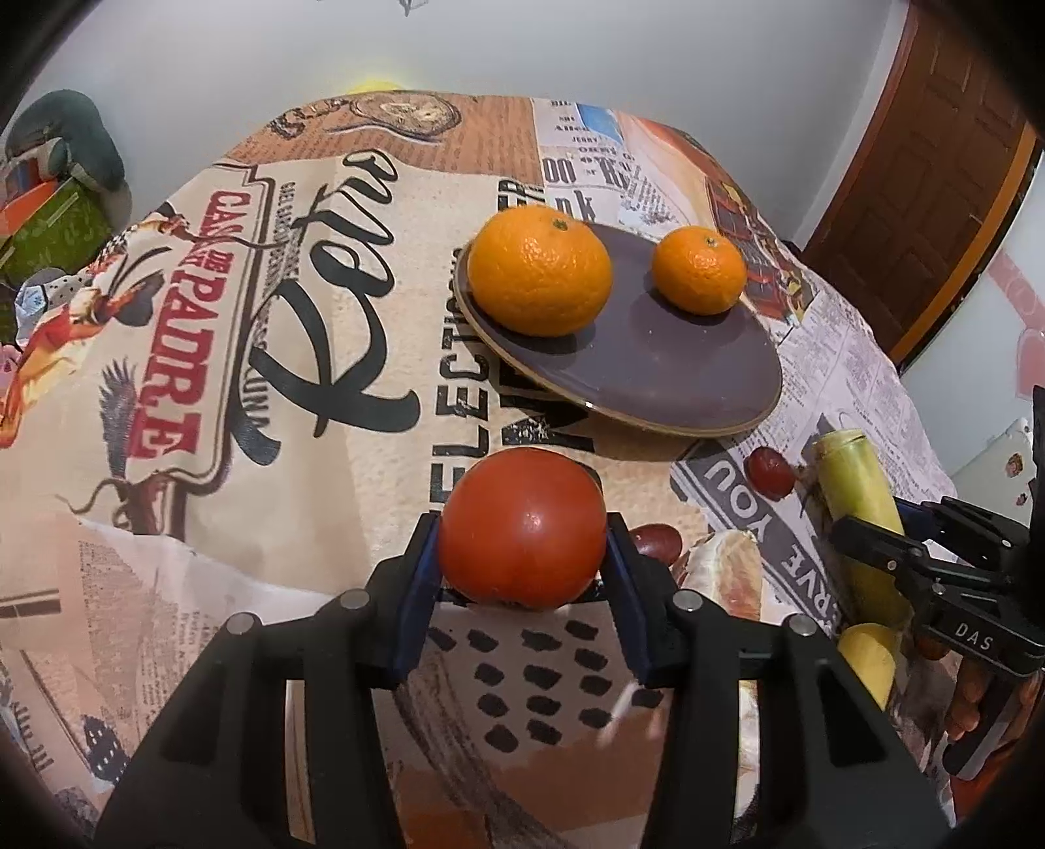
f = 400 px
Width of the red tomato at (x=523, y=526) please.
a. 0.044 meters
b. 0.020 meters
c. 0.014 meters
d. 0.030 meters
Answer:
a
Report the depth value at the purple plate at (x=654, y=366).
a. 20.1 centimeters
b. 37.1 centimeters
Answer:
a
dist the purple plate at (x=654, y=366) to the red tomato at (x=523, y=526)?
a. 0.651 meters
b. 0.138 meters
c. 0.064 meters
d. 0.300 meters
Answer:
b
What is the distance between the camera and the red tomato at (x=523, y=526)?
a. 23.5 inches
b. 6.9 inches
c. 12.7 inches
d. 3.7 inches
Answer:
d
